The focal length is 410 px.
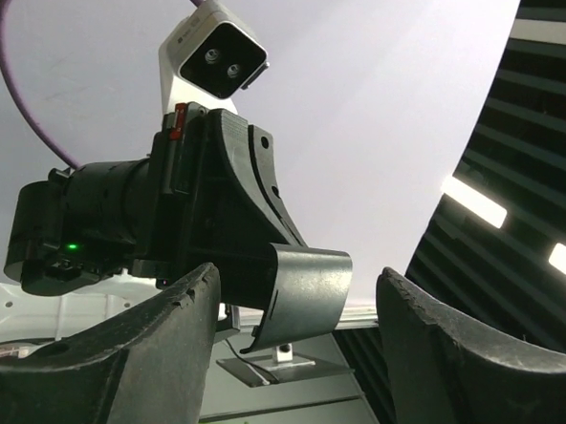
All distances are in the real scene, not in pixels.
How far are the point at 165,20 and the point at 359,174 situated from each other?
43.8 cm

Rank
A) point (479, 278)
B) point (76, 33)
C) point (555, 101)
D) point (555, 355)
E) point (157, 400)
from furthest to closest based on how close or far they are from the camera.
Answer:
point (479, 278)
point (555, 101)
point (76, 33)
point (157, 400)
point (555, 355)

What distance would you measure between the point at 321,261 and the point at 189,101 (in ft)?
0.408

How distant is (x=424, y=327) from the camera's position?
84mm

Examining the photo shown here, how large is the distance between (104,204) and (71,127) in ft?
1.575

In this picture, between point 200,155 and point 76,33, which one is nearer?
point 200,155

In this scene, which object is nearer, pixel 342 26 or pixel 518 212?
pixel 342 26

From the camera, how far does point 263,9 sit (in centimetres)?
65.0

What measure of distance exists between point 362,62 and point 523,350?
0.717 metres

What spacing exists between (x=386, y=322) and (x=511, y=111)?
8.141 ft

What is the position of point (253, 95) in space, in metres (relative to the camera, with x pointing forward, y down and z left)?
(0.705, -0.196, 0.048)

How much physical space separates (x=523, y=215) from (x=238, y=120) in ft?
7.655

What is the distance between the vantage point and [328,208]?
0.851 m

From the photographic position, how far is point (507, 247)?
232.8cm

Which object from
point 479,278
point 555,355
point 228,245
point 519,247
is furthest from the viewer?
point 479,278

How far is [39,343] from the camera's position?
463 millimetres

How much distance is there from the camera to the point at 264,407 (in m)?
3.280

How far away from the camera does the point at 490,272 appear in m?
2.454

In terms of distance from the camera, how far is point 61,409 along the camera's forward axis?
54mm

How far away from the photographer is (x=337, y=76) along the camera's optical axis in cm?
72.1

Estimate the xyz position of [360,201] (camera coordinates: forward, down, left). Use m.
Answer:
(0.863, -0.021, -0.164)

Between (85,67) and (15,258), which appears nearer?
(15,258)

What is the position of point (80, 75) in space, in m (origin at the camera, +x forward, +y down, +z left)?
(0.641, -0.206, 0.305)
